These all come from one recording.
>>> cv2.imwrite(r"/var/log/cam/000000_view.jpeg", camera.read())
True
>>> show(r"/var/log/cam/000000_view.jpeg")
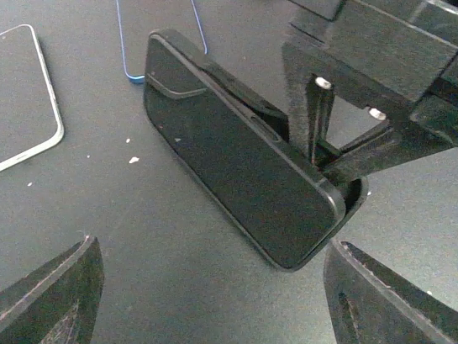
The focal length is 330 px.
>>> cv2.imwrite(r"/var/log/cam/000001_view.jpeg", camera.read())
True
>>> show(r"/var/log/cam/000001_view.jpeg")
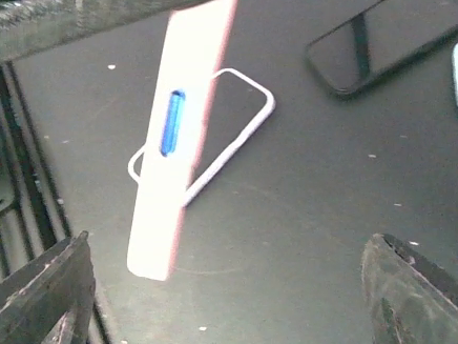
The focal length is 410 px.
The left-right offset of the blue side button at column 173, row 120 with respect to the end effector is 15 mm to the left.
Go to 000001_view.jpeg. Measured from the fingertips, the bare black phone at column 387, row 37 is 362 mm away.
